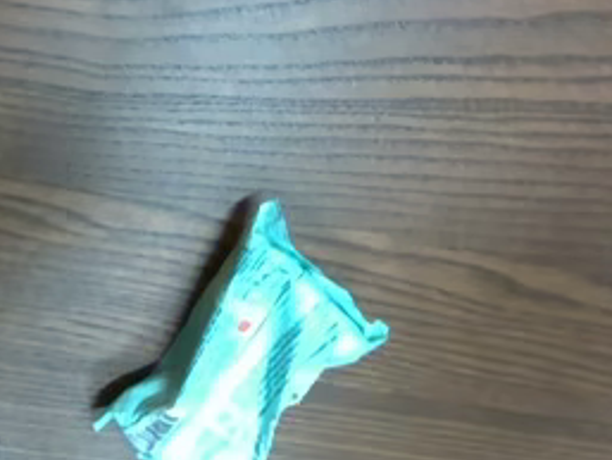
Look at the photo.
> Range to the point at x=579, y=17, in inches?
about 14.4 inches
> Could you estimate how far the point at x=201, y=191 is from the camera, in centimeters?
about 32.7 centimeters
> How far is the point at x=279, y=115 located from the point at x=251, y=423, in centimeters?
about 13.0 centimeters
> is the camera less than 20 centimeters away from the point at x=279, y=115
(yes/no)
no
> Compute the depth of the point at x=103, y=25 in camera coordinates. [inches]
about 11.8 inches
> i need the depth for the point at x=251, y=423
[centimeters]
about 32.7 centimeters
